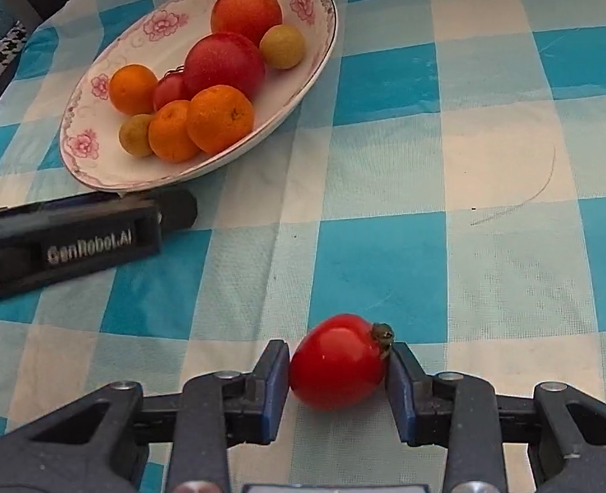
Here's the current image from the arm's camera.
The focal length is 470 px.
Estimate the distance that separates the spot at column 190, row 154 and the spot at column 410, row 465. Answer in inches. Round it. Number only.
7

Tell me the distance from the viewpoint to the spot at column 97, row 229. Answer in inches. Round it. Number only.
6

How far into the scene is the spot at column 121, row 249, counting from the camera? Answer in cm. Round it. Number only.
16

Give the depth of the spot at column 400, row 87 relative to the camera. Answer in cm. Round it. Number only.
24

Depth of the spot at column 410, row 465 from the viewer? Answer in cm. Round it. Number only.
15

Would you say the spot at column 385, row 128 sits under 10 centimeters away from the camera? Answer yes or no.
No.

